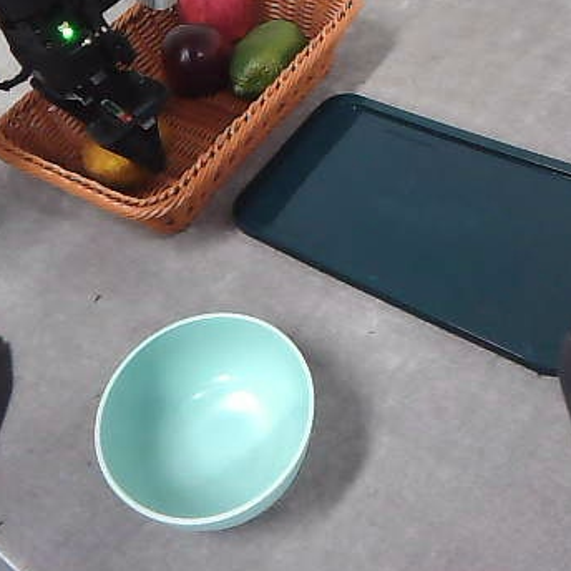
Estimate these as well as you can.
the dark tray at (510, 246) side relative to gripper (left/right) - Right.
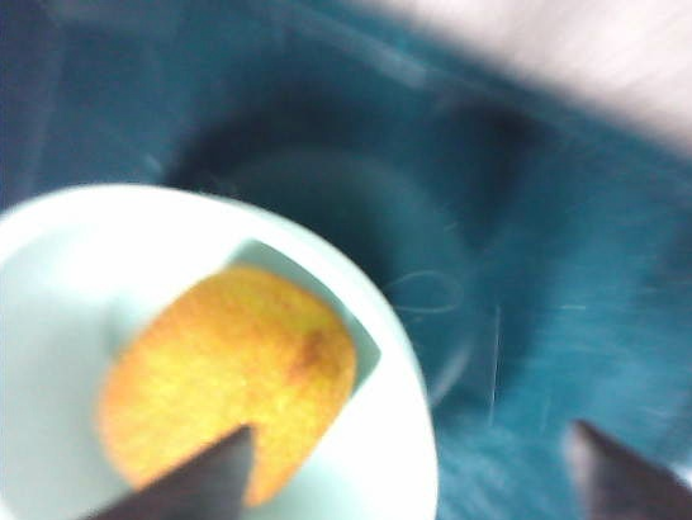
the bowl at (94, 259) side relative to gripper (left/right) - Left.
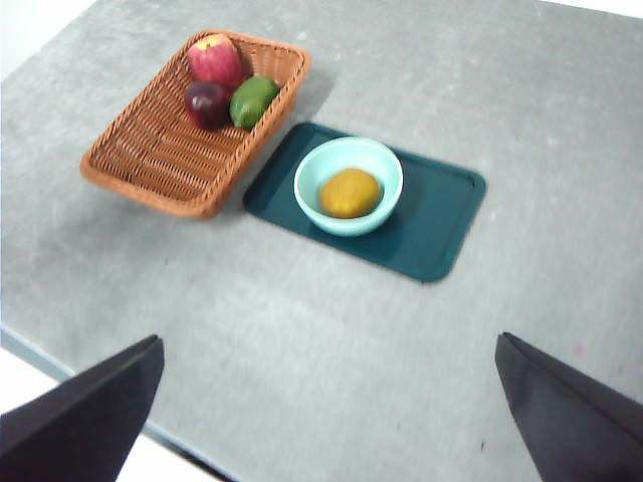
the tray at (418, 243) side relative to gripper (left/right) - Right.
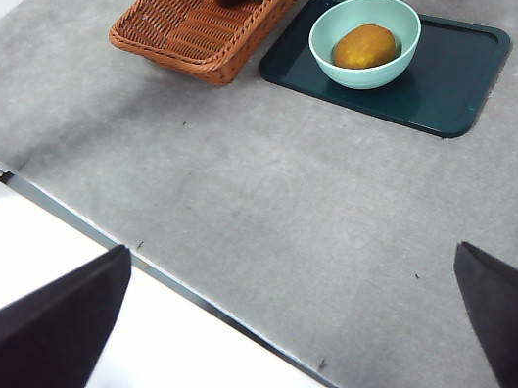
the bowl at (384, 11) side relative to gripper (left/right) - Right.
